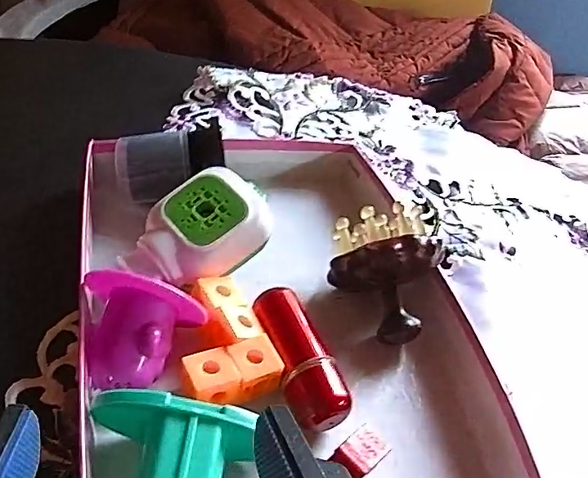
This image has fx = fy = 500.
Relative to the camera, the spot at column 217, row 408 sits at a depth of 0.174 m.
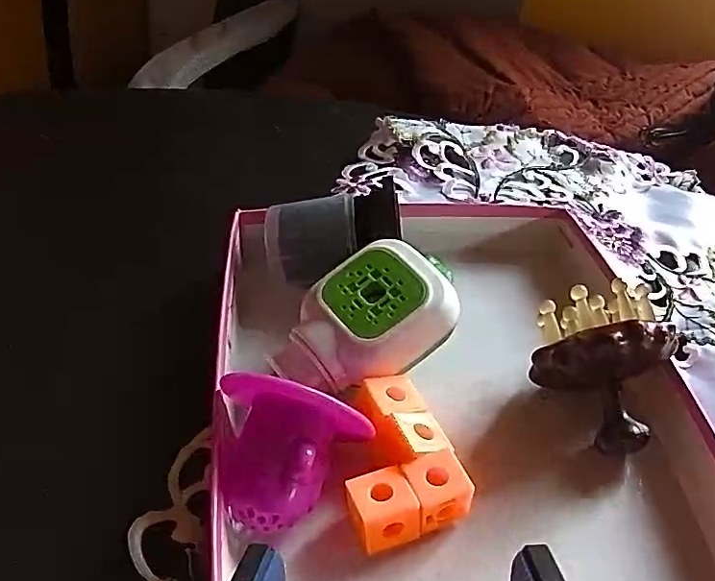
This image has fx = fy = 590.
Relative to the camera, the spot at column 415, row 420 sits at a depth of 0.210 m.
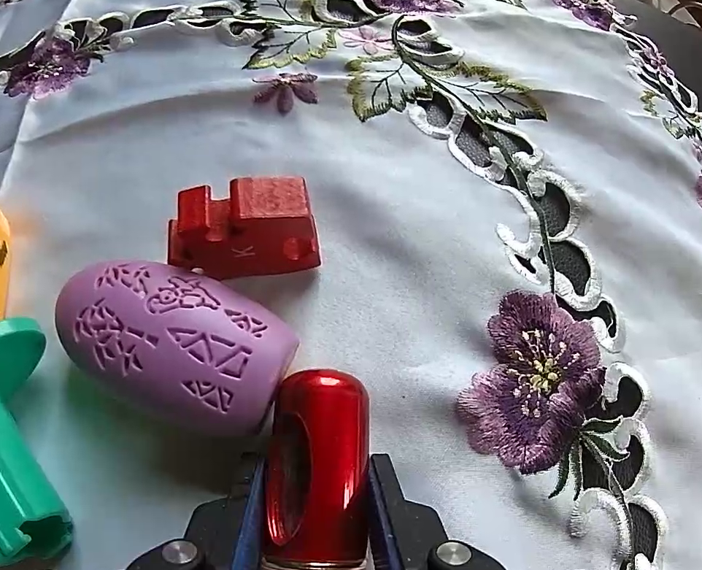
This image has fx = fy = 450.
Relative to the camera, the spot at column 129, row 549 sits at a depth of 0.100 m.
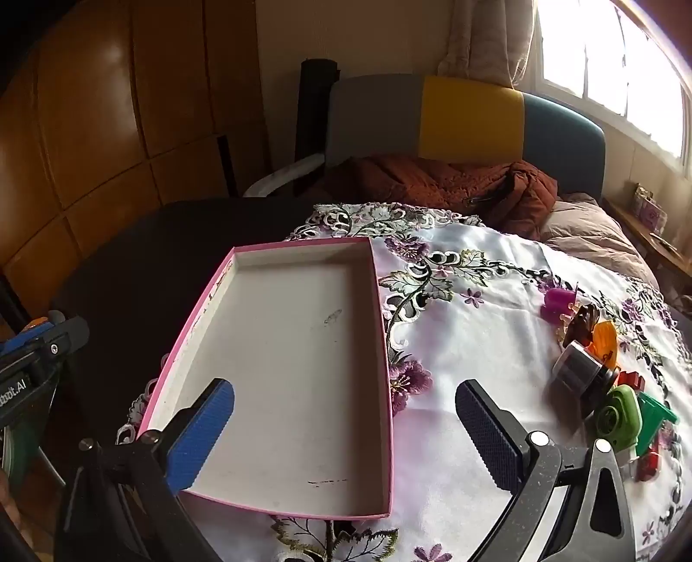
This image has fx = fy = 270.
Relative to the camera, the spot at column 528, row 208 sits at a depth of 0.526 m.
